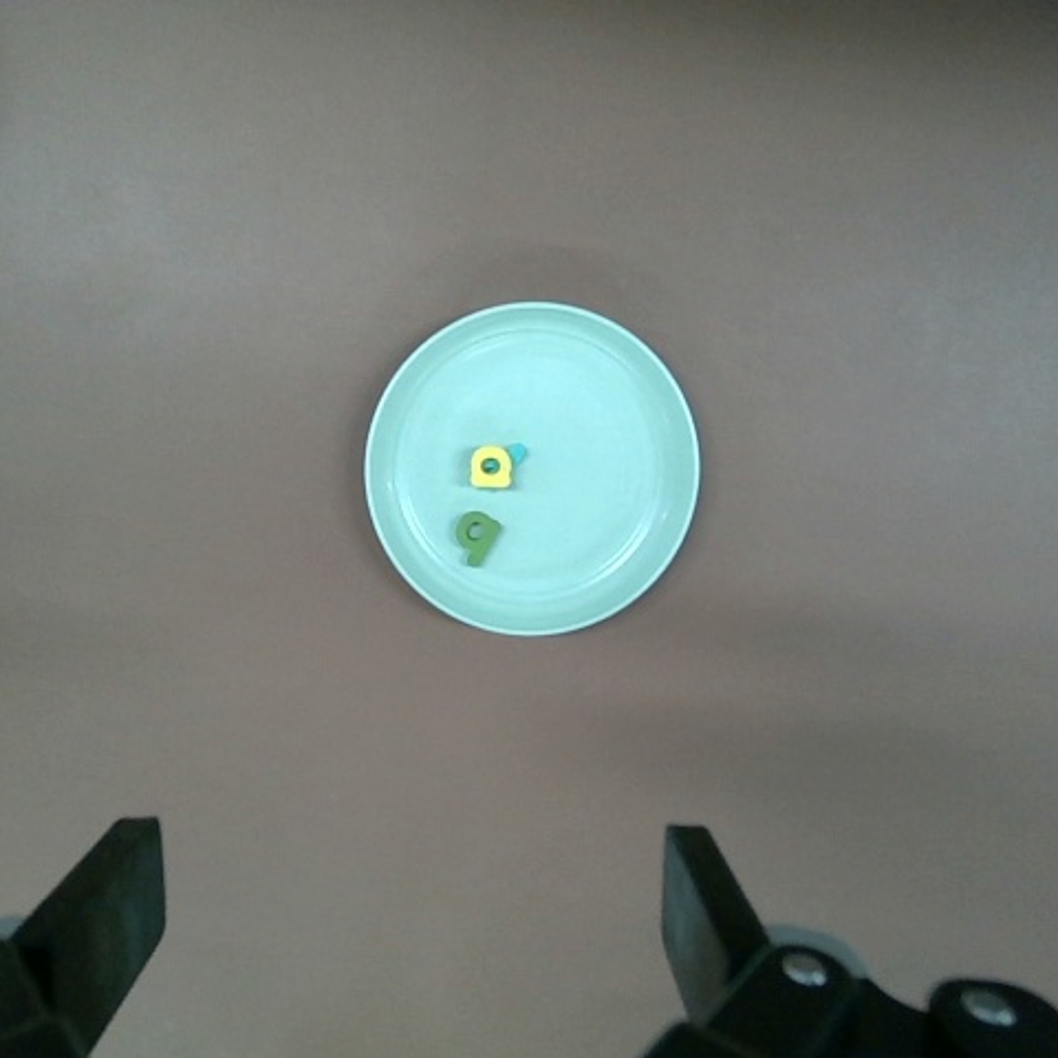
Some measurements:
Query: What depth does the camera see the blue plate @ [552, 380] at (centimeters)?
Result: 51.5cm
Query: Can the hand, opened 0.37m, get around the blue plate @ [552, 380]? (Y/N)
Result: Y
